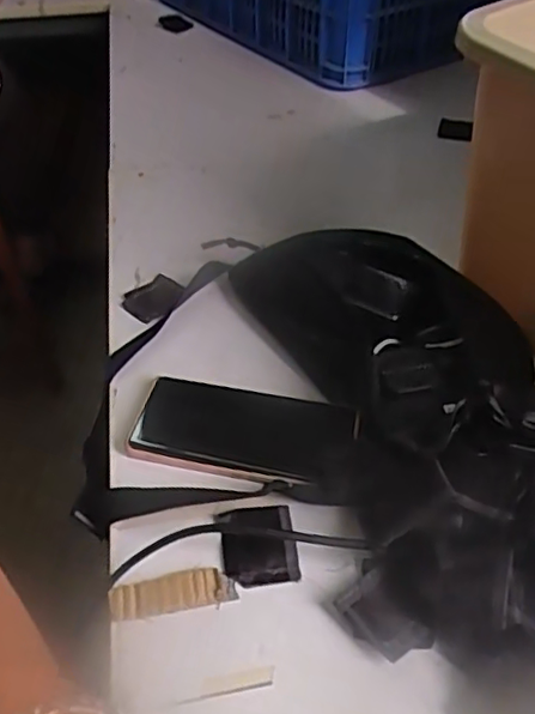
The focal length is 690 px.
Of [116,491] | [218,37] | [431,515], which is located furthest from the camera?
[218,37]

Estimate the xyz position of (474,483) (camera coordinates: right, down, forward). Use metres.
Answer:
(0.121, 0.074, 0.412)

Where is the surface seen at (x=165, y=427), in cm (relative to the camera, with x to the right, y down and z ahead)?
(-7.7, 5.3, 52.3)

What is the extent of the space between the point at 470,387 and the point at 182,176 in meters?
0.48

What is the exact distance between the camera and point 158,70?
1144 mm

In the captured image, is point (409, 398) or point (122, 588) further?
point (409, 398)

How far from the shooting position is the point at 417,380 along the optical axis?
496 mm

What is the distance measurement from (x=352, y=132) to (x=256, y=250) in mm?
361

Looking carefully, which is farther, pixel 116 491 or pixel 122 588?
pixel 116 491

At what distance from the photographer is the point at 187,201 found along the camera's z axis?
79.1 cm

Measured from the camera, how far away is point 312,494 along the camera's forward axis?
475 millimetres

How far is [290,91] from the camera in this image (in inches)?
40.56

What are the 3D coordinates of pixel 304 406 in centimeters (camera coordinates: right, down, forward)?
(2.8, 3.8, 53.1)

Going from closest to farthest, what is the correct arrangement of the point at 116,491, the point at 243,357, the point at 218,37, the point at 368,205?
the point at 116,491 < the point at 243,357 < the point at 368,205 < the point at 218,37

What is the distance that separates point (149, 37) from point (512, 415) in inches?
42.41

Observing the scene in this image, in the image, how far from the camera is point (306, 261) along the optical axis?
60.3 centimetres

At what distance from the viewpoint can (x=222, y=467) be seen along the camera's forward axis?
1.622 feet

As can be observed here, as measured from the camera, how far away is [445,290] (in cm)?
58.5

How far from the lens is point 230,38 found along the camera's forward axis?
1.18 metres

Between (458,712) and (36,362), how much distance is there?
4.996 ft

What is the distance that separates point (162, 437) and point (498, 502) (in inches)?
9.47

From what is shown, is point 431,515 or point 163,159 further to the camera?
point 163,159

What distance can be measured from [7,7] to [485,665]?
59.92 inches
